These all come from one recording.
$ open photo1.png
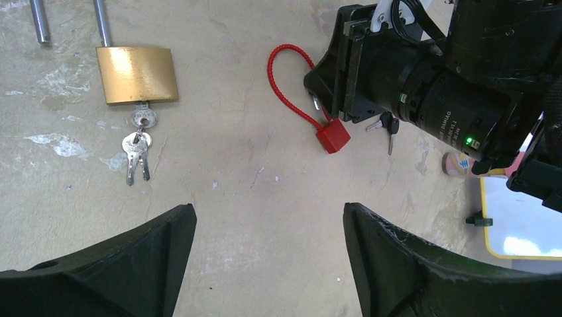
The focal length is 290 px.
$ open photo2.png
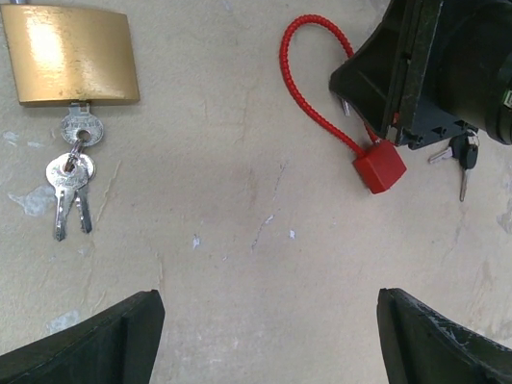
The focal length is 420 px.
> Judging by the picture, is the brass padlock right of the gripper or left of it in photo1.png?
left
